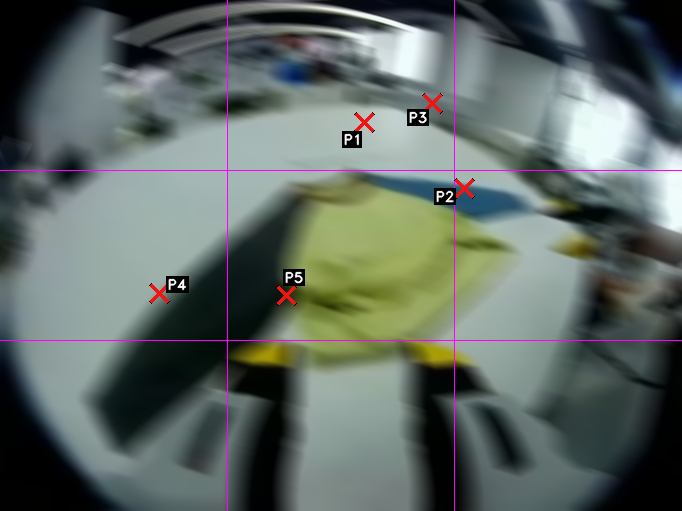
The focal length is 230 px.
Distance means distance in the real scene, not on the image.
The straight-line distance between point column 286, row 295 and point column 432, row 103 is 141 inches.
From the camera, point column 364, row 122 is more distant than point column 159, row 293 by 22 inches.
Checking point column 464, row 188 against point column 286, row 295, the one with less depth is point column 286, row 295.
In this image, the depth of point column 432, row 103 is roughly 107 inches.
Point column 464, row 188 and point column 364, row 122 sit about 19 inches from each other.
